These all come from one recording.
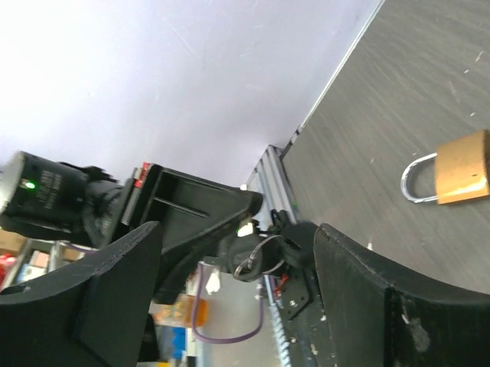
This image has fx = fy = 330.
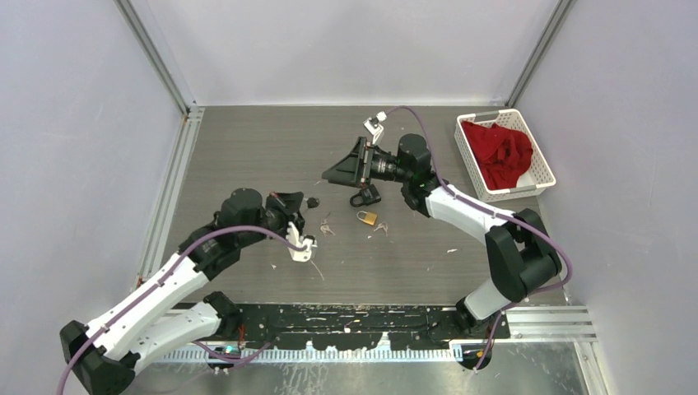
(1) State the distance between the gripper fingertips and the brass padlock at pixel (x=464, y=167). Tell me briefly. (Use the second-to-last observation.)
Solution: From the fingertips, the distance to the brass padlock at pixel (x=464, y=167) comes to 27.2 centimetres.
